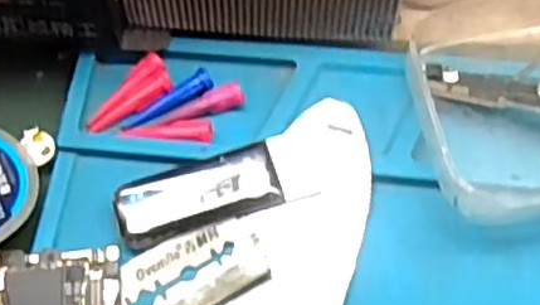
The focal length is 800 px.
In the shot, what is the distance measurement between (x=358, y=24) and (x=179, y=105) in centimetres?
5.7

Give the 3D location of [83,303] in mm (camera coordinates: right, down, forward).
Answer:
(-47, 38, 200)

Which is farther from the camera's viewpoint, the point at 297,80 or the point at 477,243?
the point at 297,80

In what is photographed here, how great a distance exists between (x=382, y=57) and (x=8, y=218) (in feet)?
0.376

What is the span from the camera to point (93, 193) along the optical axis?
21.8 cm

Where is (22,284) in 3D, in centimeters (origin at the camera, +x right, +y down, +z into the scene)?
(-6.4, 3.4, 20.2)

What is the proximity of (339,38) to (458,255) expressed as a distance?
72 mm

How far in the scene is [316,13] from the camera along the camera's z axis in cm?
23.3

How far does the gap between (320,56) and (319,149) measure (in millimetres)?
33

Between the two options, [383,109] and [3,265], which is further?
[383,109]

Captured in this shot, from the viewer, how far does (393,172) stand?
8.68 inches

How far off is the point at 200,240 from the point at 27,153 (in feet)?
0.183

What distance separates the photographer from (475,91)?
22.3cm

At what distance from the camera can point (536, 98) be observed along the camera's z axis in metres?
0.220

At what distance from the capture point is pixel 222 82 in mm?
234

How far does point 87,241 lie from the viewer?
0.689ft

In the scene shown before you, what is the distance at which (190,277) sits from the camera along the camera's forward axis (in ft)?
0.676

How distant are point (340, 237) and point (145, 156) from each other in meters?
0.059

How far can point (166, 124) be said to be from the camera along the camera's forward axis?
227 mm

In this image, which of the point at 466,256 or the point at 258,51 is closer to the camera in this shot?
the point at 466,256

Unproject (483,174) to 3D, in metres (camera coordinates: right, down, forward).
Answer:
(0.057, 0.006, 0.216)
